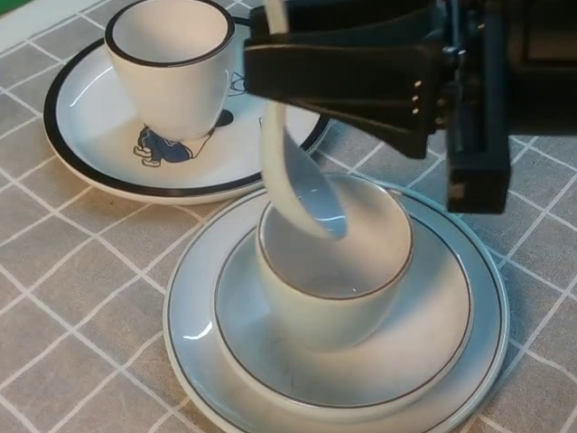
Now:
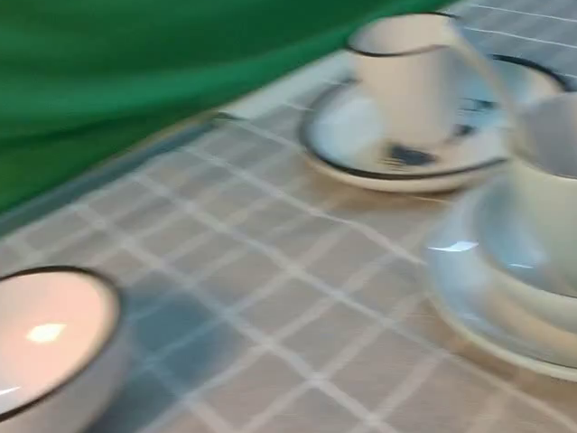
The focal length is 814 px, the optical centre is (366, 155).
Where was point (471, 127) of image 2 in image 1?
[235, 114]
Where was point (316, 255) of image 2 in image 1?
[51, 275]
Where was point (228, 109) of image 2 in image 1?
out of view
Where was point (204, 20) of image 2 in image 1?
out of view
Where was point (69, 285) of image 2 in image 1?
out of view
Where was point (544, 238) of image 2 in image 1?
[275, 316]
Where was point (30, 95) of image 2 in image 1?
out of view
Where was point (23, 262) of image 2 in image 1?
out of view
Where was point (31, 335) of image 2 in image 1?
out of view
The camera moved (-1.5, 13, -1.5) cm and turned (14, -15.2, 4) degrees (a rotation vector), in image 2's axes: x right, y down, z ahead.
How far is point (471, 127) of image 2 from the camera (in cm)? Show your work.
Same point in image 1: (235, 114)
Lens distortion: small
With the camera's turn undone = (235, 114) rotated by (-14, 15.2, -4) degrees = (457, 317)
Disparity in y = 317 - 127 = 190 px
Pixels from centre = 317 - 155 = 162 px
Depth = (focal length · move down - pixels from centre · move ahead) / disparity = (814 · 13 - 162 · (-1.5)) / 190 = (10582 - (-243)) / 190 = 10825 / 190 = 57.0 cm
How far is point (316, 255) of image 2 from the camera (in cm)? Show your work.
Same point in image 1: (51, 275)
Lens distortion: small
With the camera's turn undone = (51, 275) rotated by (-14, 15.2, -4) degrees = (285, 491)
Disparity in y = 491 - 255 = 236 px
Pixels from centre = 491 - 155 = 336 px
Depth = (focal length · move down - pixels from centre · move ahead) / disparity = (814 · 13 - 336 · (-1.5)) / 236 = (10582 - (-504)) / 236 = 11086 / 236 = 47.0 cm
